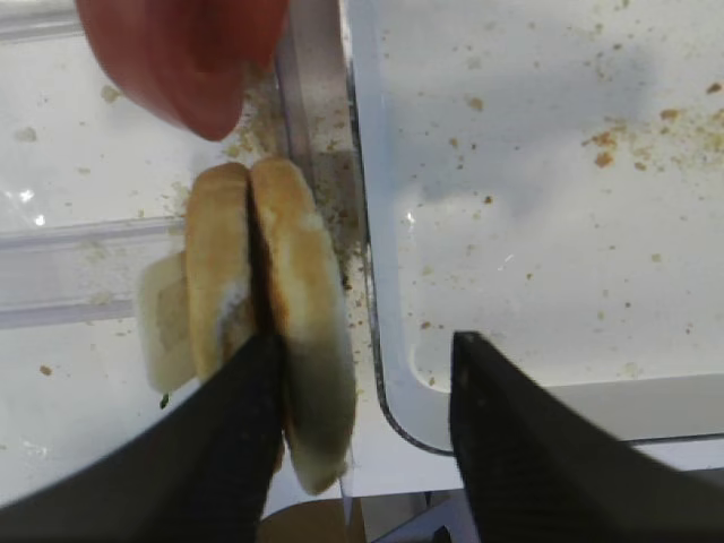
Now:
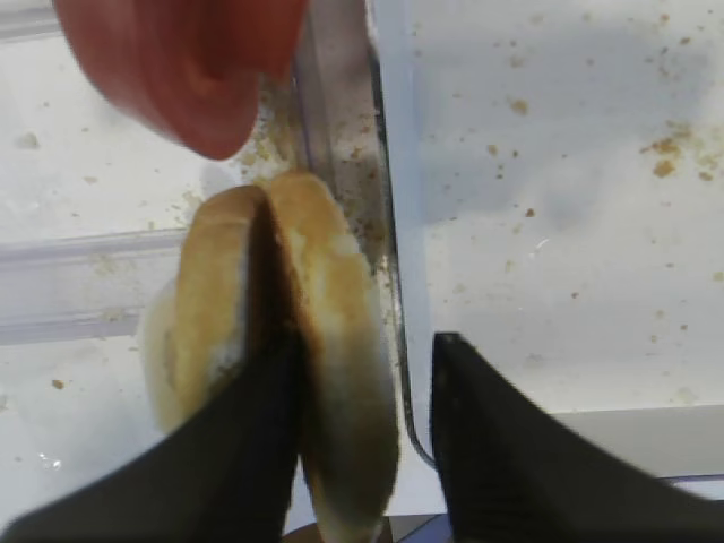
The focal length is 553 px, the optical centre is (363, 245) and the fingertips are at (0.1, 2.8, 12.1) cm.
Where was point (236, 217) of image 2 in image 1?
[235, 182]
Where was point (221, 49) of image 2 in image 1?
[214, 42]
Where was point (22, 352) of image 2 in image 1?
[12, 338]
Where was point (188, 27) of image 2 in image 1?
[187, 22]
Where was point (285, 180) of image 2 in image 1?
[263, 165]
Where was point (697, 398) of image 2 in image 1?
[642, 372]
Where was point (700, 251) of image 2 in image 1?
[639, 234]
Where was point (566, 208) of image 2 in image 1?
[520, 195]
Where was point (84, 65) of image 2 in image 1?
[98, 52]
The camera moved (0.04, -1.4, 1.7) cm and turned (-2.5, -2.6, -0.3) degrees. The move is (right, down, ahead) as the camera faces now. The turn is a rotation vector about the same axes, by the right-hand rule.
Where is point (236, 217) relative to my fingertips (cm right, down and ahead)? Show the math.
In image 1: (235, 182)
Lens distortion: small
Without the rotation = (235, 182) rotated by (2.5, 2.6, 0.3) degrees = (261, 158)
Parallax in y = 158 - 217 = -59 px
Pixels from centre = 158 - 245 = -87 px
Depth = (focal length × move down - pixels from centre × move ahead) / parallax = (553 × (-1.4) - (-87) × 1.7) / (-59) = (-774.2 - (-147.9)) / (-59) = -626.3 / (-59) = 10.6 cm
Right of the camera = (x - centre x) × depth / focal length = (236 - 363) × 10.6 / 553 = -2.4 cm
Down from the camera = (y - centre y) × depth / focal length = (217 - 245) × 10.6 / 553 = -0.5 cm
Offset = (right, down, depth) - fingertips = (-2.4, -0.5, 10.6) - (0.1, 2.8, 12.1) = (-2.5, -3.3, -1.5) cm
Is that point where the fingertips would close? no
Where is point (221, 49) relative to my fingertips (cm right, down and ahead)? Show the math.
In image 1: (214, 42)
Lens distortion: small
Without the rotation = (214, 42) rotated by (2.5, 2.6, 0.3) degrees = (239, 16)
Parallax in y = 16 - 49 = -33 px
Pixels from centre = 16 - 245 = -229 px
Depth = (focal length × move down - pixels from centre × move ahead) / parallax = (553 × (-1.4) - (-229) × 1.7) / (-33) = (-774.2 - (-389.3)) / (-33) = -384.9 / (-33) = 11.7 cm
Right of the camera = (x - centre x) × depth / focal length = (221 - 363) × 11.7 / 553 = -3.0 cm
Down from the camera = (y - centre y) × depth / focal length = (49 - 245) × 11.7 / 553 = -4.1 cm
Offset = (right, down, depth) - fingertips = (-3.0, -4.1, 11.7) - (0.1, 2.8, 12.1) = (-3.1, -6.9, -0.4) cm
Is that point where the fingertips would close? no
